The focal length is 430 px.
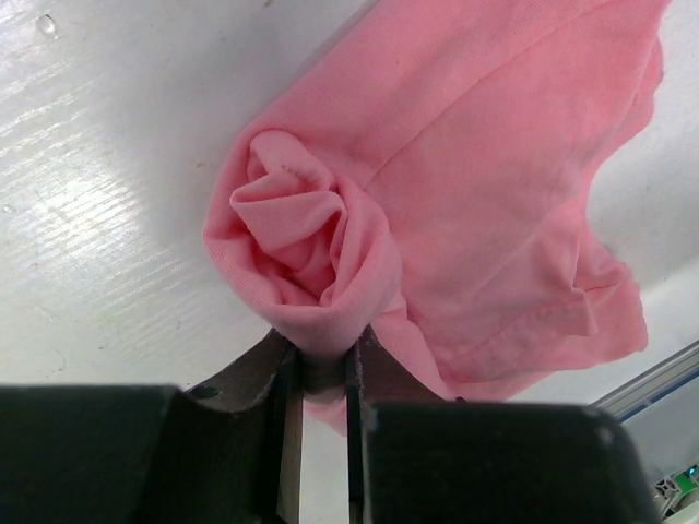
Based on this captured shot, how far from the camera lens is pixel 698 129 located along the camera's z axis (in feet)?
0.650

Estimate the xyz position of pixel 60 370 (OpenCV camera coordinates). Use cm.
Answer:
(-10.1, 3.7, 14.9)

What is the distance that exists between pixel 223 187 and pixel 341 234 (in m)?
0.037

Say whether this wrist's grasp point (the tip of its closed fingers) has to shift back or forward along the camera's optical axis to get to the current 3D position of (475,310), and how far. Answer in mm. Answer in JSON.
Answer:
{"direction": "forward", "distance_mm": 49}

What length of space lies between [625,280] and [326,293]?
0.176 m

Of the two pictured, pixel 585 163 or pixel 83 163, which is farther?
pixel 585 163

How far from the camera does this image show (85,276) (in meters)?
0.131

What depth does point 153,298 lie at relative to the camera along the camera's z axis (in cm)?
14.5

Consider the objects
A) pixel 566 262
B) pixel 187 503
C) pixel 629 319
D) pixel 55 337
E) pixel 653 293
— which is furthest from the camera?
pixel 653 293

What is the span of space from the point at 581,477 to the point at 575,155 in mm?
150

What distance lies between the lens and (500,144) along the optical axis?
14.4 centimetres

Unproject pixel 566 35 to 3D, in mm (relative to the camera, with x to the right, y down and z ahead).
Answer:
(68, -72, 132)

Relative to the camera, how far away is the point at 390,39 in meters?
0.117

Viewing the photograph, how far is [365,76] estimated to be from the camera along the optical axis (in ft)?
0.395

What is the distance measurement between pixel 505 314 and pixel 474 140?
101mm

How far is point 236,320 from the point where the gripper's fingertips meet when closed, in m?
0.041

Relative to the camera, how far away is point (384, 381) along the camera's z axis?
82 millimetres

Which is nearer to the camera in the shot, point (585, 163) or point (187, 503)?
point (187, 503)

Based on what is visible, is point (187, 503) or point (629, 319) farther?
point (629, 319)

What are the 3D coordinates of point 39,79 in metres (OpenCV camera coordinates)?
(-0.071, -0.043, 0.098)

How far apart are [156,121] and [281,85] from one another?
0.035 meters

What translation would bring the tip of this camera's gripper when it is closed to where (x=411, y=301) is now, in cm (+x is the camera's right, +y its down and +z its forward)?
(3.2, -0.2, 2.8)

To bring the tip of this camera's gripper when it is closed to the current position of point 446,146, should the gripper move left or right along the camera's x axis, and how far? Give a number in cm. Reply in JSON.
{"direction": "right", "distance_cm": 3.8}

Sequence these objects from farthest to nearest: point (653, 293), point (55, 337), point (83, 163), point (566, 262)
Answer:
1. point (653, 293)
2. point (566, 262)
3. point (55, 337)
4. point (83, 163)

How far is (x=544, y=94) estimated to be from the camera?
5.49 inches

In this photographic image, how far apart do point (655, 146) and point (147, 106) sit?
212mm

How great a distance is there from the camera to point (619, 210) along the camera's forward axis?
8.45 inches
